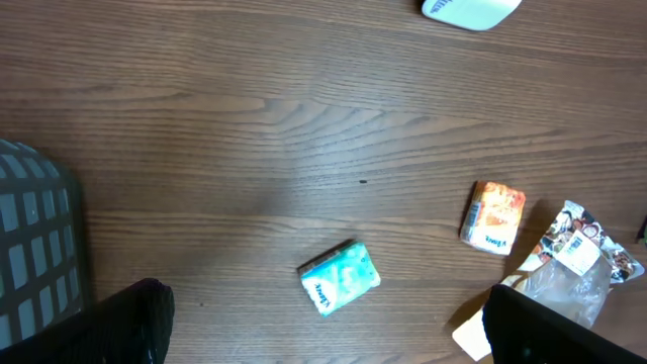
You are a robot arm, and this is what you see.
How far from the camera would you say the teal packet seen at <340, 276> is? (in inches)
13.4 in
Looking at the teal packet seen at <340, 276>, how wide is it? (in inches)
2.8 in
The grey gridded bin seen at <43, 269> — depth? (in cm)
23.2 cm
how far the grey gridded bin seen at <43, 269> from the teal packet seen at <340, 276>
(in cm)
24.5 cm
